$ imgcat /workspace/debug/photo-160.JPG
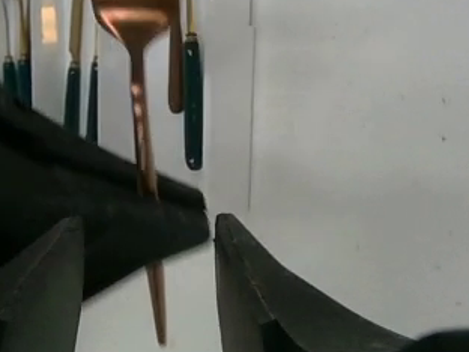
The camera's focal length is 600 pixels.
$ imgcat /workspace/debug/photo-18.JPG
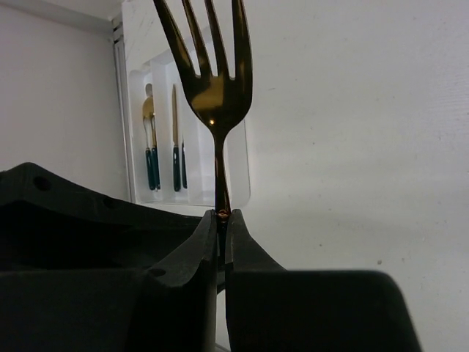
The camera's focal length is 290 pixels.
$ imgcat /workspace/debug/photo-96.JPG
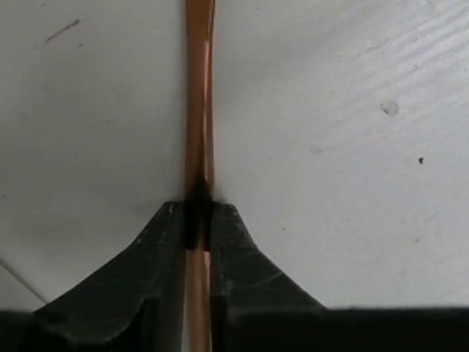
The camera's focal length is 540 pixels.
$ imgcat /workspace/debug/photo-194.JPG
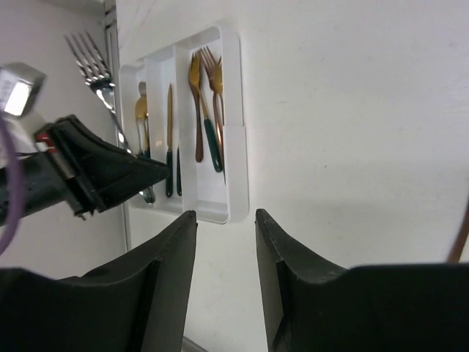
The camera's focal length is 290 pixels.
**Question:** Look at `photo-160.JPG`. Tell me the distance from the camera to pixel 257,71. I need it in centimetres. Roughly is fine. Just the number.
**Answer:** 36

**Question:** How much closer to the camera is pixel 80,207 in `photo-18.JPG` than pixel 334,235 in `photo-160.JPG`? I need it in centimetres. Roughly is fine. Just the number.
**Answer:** 22

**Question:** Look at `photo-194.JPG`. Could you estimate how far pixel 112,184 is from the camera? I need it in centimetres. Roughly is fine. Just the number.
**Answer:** 31

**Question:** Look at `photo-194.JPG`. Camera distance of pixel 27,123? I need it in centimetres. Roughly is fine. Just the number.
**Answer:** 26

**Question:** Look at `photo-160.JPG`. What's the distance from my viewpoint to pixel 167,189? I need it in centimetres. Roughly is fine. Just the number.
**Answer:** 22

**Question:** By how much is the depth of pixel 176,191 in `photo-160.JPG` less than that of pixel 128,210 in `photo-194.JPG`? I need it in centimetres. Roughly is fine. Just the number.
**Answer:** 46

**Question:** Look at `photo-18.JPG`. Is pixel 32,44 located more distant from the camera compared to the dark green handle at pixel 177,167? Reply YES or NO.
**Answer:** YES

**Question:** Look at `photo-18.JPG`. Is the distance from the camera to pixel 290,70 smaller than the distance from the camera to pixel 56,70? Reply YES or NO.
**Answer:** YES

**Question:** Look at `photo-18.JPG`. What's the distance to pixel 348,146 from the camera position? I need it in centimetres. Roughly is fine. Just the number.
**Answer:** 33

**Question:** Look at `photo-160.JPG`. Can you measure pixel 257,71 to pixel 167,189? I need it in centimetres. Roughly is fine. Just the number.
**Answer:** 16

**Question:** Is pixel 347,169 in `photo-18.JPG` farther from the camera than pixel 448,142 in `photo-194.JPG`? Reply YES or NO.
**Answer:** YES

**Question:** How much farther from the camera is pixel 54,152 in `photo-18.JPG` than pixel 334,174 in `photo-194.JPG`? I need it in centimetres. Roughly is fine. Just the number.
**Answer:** 35

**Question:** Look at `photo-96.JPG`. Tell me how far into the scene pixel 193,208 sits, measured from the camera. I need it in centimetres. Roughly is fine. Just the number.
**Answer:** 15

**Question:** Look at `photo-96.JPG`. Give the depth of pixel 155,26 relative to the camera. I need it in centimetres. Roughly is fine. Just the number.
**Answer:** 12

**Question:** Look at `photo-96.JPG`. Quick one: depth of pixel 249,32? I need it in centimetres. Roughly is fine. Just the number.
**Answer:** 12

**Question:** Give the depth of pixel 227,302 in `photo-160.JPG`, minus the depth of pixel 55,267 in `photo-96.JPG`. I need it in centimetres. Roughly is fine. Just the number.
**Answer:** -5

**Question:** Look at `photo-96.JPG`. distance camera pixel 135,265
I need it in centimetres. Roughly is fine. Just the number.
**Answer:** 10

